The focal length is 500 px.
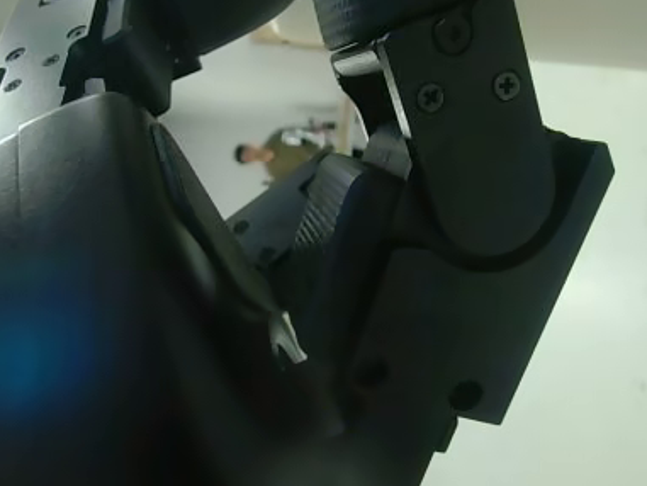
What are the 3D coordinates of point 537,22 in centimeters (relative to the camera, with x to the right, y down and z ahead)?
(6.2, -6.4, 14.6)

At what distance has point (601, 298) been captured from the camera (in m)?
0.26

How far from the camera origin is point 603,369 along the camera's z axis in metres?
0.26

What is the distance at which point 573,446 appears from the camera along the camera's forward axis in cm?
28.5

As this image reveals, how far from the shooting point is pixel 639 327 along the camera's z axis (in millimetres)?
232

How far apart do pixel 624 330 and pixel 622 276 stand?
2.6cm

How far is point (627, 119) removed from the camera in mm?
249

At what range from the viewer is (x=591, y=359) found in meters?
0.27

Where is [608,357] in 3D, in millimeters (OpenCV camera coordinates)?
(142, 57, 256)

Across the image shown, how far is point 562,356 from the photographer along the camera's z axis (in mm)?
302

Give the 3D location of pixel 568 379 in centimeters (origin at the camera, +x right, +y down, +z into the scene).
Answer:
(13.9, 7.8, 29.3)

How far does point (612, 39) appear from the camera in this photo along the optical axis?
14.8cm

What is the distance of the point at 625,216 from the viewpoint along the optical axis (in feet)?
0.81
